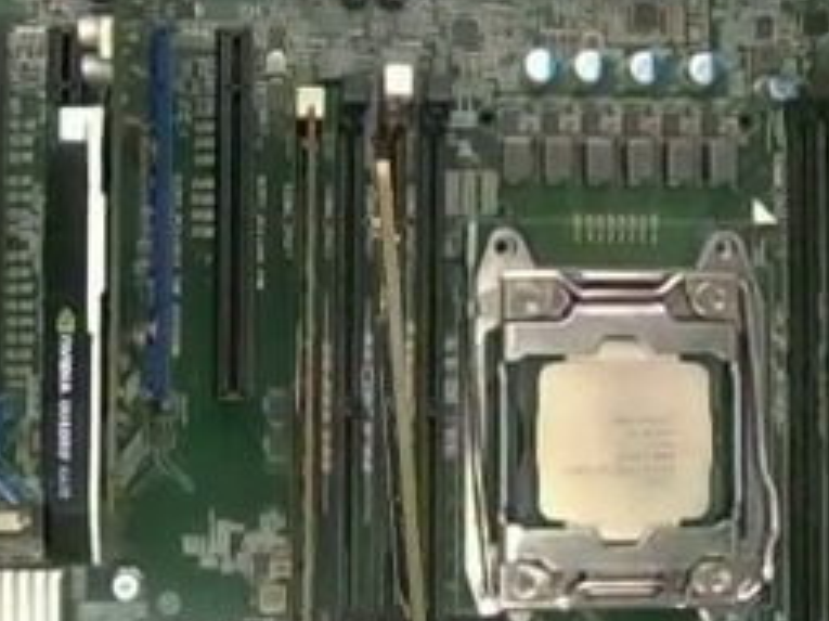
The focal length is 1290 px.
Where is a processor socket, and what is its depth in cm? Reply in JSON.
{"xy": [619, 453], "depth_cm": 31.5}
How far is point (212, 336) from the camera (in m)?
0.32
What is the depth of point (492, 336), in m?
0.32
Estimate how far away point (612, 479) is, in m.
0.32
